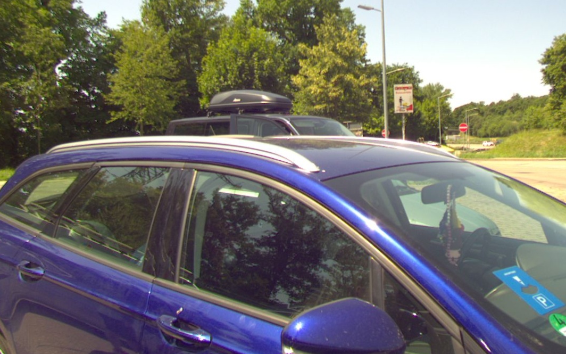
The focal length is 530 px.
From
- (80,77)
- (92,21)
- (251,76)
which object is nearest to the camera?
(251,76)

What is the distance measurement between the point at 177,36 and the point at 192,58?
11.4ft

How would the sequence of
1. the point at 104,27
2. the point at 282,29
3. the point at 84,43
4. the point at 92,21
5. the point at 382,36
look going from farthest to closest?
the point at 282,29 → the point at 104,27 → the point at 92,21 → the point at 84,43 → the point at 382,36

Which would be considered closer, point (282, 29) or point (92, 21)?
point (92, 21)

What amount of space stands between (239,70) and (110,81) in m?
10.8

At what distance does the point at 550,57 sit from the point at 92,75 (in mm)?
39558

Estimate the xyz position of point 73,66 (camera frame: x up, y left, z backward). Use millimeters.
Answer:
(7700, 14925, -38038)

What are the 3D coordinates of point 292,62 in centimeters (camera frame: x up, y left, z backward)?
(1457, -127, -6859)

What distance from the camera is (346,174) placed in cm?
250

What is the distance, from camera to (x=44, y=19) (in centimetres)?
3177

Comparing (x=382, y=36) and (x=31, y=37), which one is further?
(x=31, y=37)

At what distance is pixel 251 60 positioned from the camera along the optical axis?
35.5m

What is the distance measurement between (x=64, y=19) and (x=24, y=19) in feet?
18.3

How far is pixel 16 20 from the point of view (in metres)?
32.2

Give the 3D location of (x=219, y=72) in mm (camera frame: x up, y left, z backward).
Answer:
(6908, 4222, -35634)

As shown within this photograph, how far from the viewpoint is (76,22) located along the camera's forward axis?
36930 mm

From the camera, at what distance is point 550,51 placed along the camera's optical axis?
4784 centimetres

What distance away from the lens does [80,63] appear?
3880 centimetres

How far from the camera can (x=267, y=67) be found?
34.5 meters

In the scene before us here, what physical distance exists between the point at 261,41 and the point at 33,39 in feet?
49.6

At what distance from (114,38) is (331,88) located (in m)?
25.1

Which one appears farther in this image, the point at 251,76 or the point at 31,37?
the point at 251,76

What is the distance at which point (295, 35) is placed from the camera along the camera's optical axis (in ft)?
229
